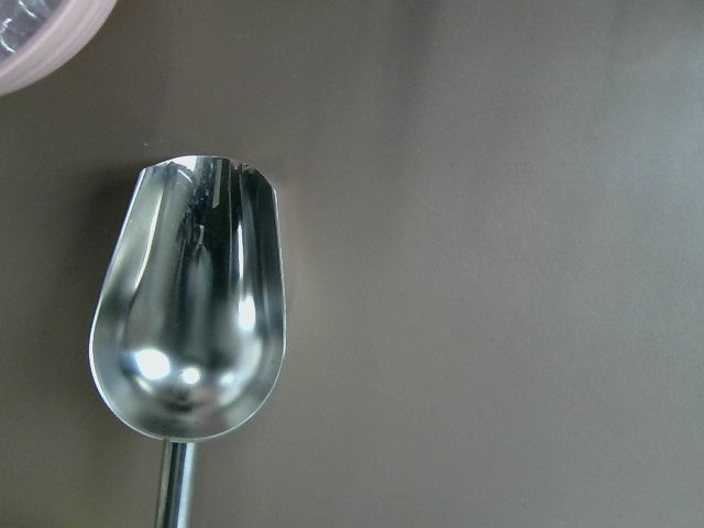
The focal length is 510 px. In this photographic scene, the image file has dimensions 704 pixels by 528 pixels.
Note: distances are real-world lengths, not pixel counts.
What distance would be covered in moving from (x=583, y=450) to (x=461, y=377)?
0.098 metres

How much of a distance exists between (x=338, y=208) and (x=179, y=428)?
14.4 cm

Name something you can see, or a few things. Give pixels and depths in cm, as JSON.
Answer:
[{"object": "steel scoop", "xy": [188, 319], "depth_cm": 27.2}]

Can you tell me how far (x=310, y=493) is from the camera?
324 millimetres

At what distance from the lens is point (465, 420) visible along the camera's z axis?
32.1 cm

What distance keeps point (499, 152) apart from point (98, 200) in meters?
0.227

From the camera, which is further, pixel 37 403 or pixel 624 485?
pixel 624 485

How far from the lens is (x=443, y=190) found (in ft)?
0.962

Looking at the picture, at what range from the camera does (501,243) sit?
301 millimetres

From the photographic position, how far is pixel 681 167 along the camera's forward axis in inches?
11.76

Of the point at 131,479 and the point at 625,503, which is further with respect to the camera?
the point at 625,503

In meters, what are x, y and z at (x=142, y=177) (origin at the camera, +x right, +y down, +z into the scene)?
(-0.107, -0.043, 0.258)

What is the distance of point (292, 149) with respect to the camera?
28.4 cm

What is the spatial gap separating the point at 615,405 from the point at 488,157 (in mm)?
179

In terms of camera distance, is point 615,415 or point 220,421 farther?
point 615,415

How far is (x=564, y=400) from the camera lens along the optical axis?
32.2cm

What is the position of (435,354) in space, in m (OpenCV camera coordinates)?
(0.050, 0.057, 0.311)

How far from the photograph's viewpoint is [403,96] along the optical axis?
0.282 meters
